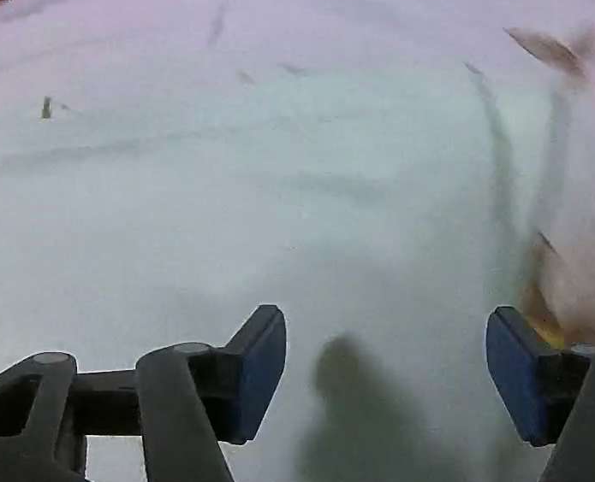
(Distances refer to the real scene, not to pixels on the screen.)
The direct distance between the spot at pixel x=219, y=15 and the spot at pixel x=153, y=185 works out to 149 millimetres.
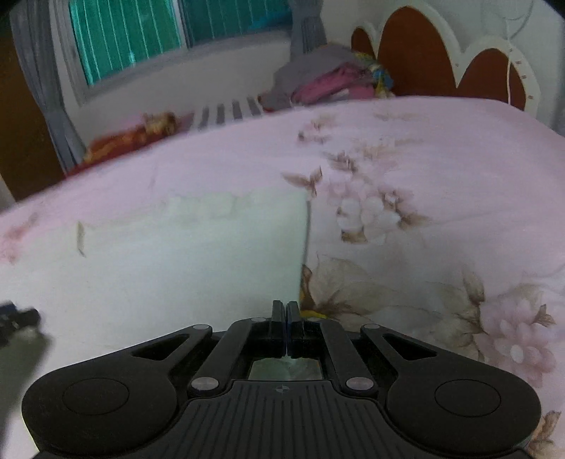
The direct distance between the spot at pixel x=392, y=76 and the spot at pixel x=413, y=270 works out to 1361 millimetres.
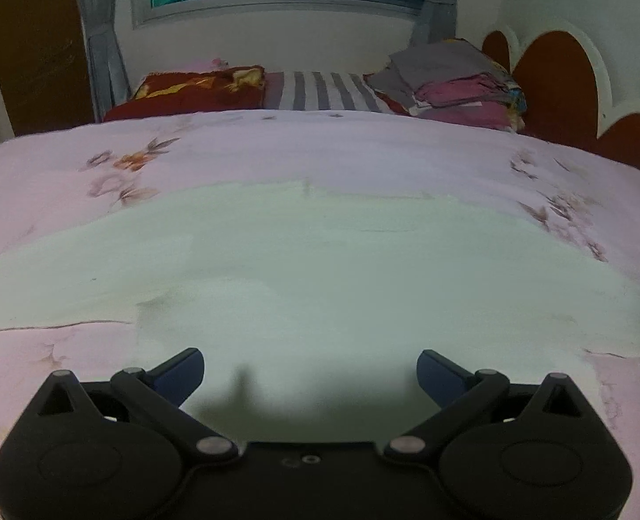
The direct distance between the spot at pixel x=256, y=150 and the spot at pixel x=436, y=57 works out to 1338 millimetres.
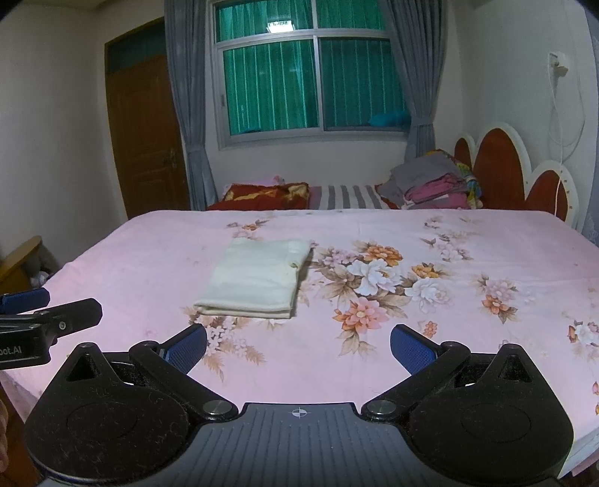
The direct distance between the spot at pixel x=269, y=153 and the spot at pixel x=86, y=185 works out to 1756 millimetres.
